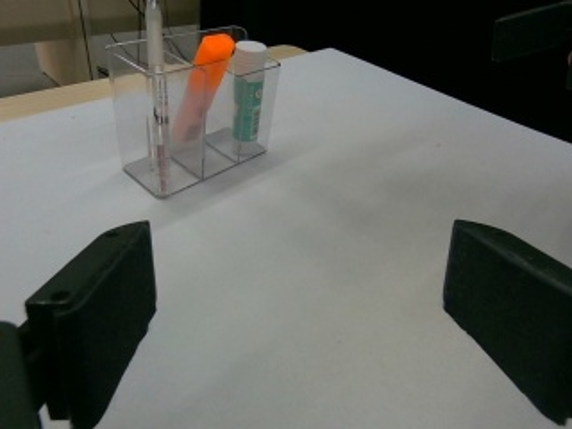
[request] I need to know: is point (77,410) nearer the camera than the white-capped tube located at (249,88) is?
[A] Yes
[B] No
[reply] A
